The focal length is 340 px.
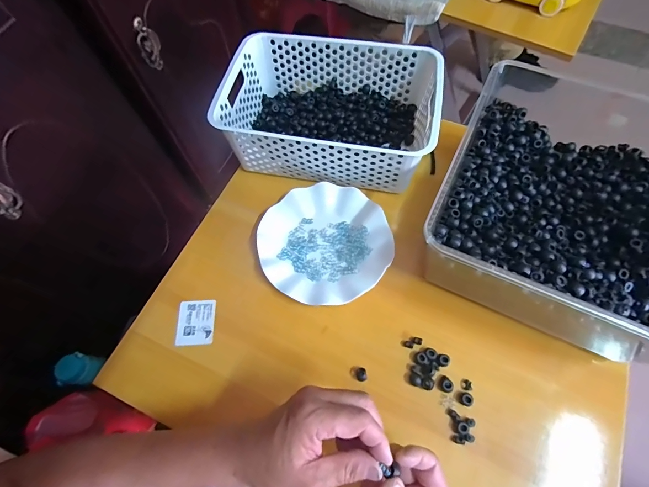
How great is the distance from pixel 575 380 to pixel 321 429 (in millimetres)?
492

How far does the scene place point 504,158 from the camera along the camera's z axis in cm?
46.0

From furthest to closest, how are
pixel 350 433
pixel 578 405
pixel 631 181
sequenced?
pixel 578 405 → pixel 631 181 → pixel 350 433

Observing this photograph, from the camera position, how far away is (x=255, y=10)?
1.331 meters

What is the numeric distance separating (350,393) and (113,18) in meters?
0.645

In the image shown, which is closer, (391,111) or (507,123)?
(507,123)

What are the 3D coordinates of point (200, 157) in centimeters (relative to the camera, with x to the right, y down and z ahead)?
(-32.3, -22.3, 87.3)

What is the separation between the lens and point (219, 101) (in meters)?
0.473

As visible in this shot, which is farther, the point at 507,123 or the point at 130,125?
the point at 130,125

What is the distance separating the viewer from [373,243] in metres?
0.476

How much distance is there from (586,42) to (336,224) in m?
1.630

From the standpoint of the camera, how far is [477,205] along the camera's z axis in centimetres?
43.3

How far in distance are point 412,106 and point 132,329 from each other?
1.815 feet

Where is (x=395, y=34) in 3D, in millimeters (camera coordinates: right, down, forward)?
(182, -533, 858)

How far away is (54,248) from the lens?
64.0 centimetres

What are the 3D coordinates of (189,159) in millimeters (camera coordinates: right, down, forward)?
(-341, -212, 847)

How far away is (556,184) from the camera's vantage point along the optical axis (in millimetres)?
452

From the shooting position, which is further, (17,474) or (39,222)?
(39,222)

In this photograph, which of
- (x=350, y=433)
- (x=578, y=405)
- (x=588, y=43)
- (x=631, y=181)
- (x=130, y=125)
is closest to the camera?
(x=350, y=433)

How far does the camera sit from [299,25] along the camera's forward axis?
1.195 m

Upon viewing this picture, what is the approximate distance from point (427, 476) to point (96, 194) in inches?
28.84

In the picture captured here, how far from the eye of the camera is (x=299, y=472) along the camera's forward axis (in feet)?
0.859

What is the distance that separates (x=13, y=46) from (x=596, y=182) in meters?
0.809
